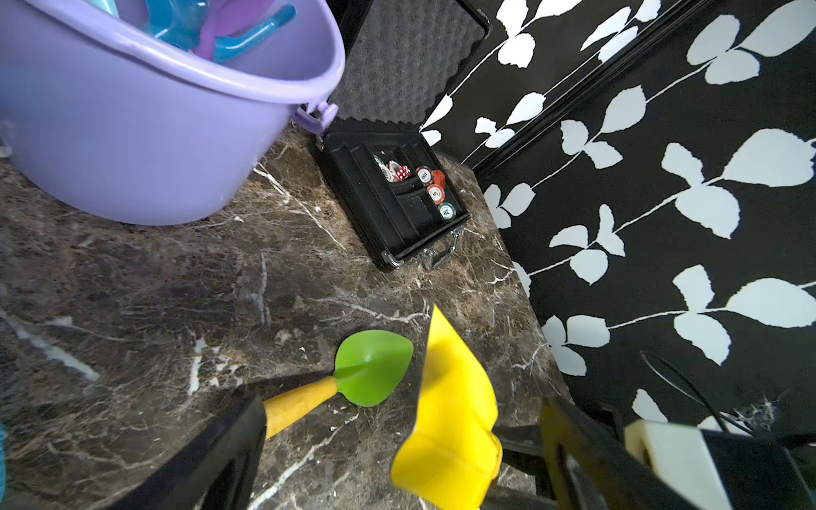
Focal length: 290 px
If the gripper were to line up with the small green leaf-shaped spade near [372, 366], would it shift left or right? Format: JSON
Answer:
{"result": "left"}
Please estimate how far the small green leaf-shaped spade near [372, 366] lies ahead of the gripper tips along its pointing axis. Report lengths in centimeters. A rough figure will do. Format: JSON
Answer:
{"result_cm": 17}
